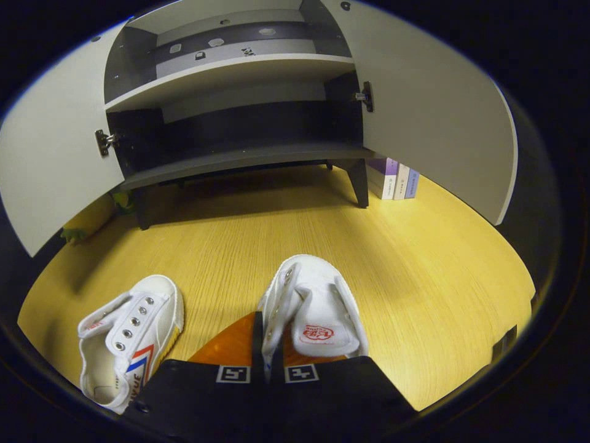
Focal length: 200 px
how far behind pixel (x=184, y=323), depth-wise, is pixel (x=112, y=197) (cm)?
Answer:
18.6 cm behind.
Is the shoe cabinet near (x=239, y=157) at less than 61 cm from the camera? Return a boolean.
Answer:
True
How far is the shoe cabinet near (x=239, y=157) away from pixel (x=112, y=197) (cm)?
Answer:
They're about 41.2 cm apart.
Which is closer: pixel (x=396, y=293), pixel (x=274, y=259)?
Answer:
Pixel (x=396, y=293) is closer to the camera.
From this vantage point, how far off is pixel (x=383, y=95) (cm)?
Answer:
Estimated at 19.5 cm.
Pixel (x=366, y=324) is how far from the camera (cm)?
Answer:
Estimated at 17.3 cm.
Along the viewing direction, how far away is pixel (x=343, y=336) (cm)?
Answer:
I'd estimate 9.9 cm.
